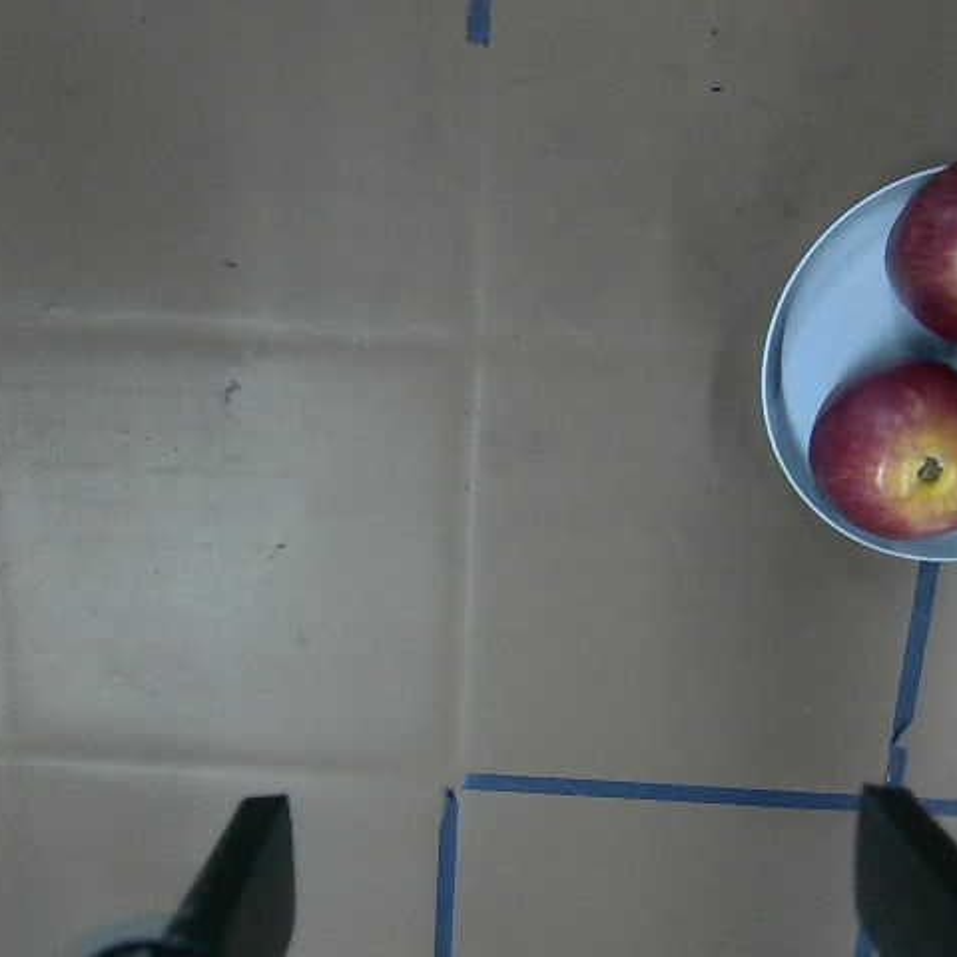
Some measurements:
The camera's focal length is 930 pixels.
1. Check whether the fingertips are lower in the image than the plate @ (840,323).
Yes.
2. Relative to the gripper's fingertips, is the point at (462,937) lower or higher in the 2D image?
In the 2D image, the point at (462,937) appears lower than the gripper's fingertips.
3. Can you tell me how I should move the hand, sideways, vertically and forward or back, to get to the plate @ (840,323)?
That's 14.5cm to the right, 10.3cm up and 28.7cm forward.
